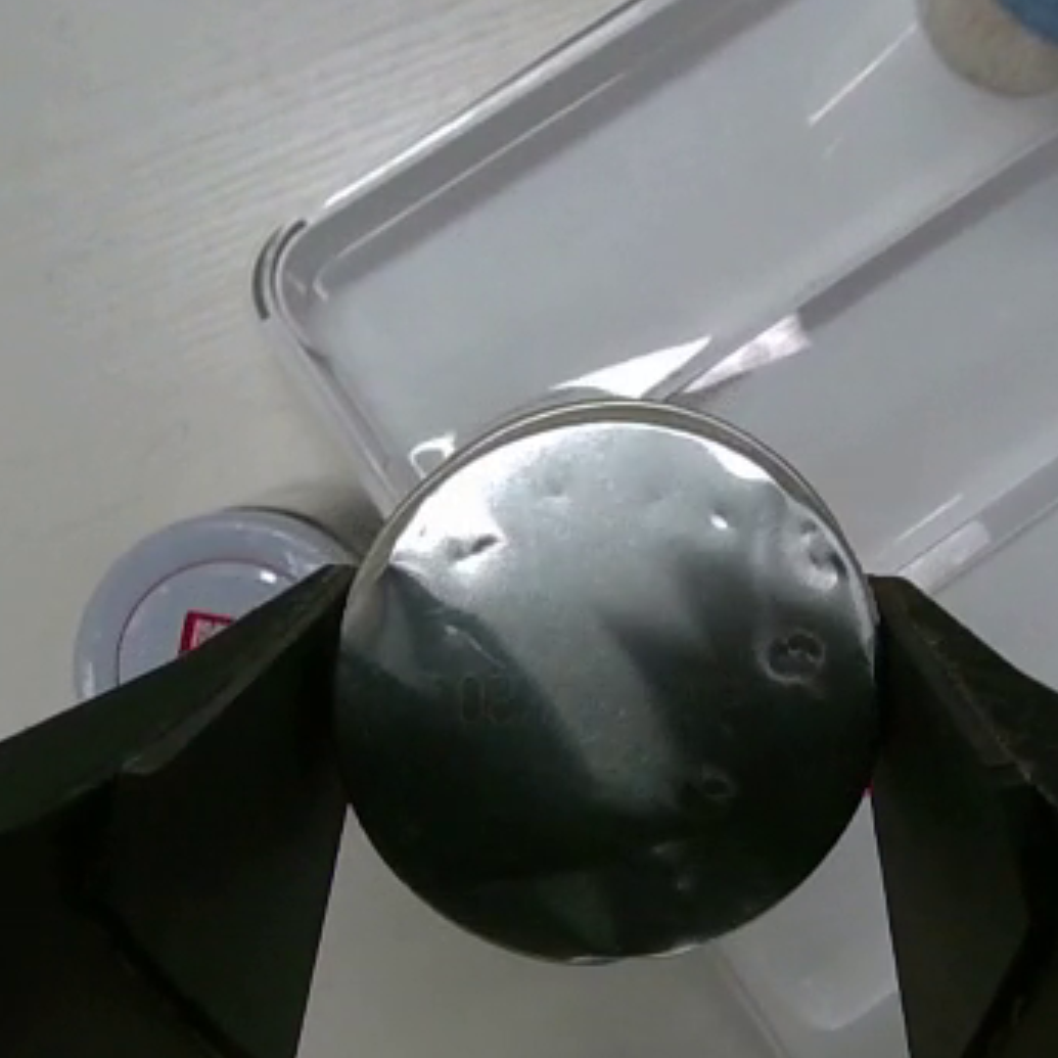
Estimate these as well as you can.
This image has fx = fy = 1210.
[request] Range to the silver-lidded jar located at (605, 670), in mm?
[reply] 121 mm.
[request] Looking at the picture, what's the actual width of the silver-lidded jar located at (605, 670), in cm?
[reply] 5.4 cm.
